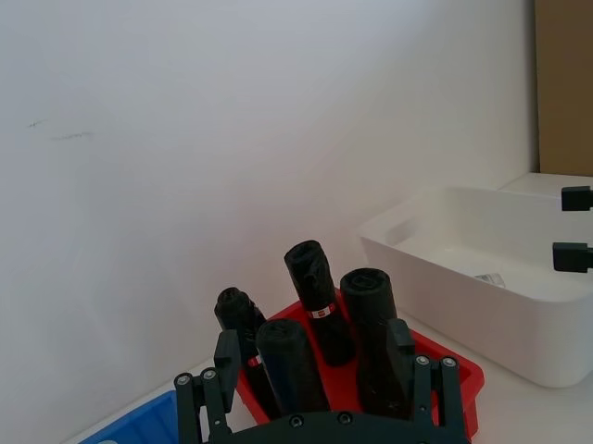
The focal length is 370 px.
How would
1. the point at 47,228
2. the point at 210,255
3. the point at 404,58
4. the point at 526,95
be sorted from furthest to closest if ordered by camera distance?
the point at 526,95 → the point at 404,58 → the point at 210,255 → the point at 47,228

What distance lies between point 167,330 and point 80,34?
378 mm

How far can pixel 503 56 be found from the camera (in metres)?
0.75

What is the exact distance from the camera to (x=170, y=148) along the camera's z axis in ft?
1.52

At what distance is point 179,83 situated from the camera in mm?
456

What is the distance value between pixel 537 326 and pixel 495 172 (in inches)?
22.18

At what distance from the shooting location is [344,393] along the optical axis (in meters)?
0.41

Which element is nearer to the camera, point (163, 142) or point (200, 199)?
point (163, 142)

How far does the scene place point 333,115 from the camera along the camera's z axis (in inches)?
22.49

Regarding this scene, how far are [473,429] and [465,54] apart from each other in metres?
0.64

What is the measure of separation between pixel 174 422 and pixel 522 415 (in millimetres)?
351

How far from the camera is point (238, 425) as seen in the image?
42.0 centimetres

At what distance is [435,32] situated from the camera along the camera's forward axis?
64.4 centimetres

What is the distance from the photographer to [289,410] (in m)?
0.29

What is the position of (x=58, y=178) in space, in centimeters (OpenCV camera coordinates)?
(-27.2, -4.3, 41.1)

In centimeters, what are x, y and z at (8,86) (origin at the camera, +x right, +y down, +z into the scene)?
(-30.1, -13.6, 37.7)

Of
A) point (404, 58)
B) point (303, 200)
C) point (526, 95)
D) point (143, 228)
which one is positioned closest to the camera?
point (143, 228)

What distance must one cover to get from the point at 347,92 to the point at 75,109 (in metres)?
0.38

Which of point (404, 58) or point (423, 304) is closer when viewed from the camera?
point (423, 304)

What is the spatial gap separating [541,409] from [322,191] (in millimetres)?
382

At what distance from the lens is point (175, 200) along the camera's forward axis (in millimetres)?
478

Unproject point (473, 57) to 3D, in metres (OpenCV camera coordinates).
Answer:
(0.339, -0.309, 0.702)

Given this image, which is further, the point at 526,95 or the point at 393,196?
the point at 526,95
